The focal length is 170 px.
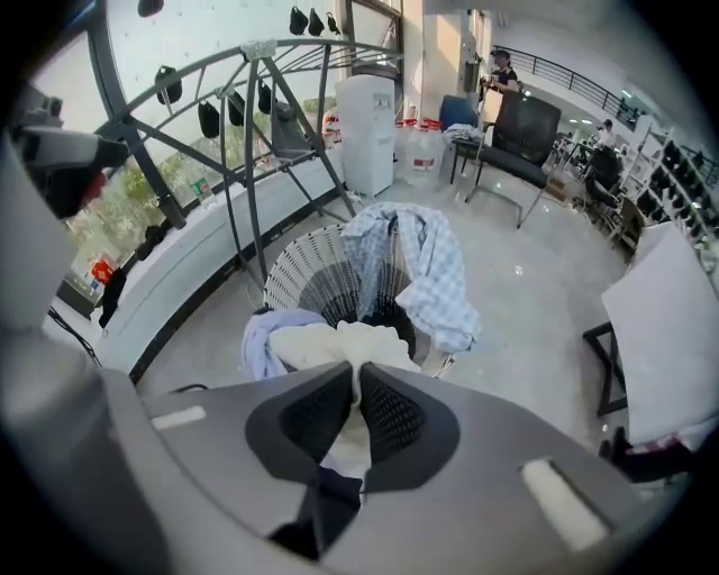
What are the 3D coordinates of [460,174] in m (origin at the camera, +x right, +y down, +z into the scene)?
(1.110, -1.173, 1.555)

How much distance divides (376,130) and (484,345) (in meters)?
1.36

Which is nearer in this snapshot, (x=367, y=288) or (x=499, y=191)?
(x=367, y=288)

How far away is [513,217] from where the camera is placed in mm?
1102

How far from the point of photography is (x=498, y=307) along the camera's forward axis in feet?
2.28

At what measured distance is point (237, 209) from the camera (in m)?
0.77

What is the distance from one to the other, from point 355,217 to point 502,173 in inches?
103.21

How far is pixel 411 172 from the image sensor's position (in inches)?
51.68

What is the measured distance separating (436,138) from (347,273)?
55.49 inches

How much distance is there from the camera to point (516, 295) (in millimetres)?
716

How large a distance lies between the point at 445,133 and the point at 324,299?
67.44 inches

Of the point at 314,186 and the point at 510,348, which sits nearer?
the point at 510,348

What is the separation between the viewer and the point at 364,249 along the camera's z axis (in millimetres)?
491

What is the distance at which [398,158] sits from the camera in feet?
4.33

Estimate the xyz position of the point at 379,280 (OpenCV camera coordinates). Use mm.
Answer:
(63, 1, 564)

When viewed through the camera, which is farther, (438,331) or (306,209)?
(306,209)

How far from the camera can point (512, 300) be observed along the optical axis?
2.315 feet

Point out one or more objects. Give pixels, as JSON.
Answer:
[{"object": "cream garment", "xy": [336, 344]}]
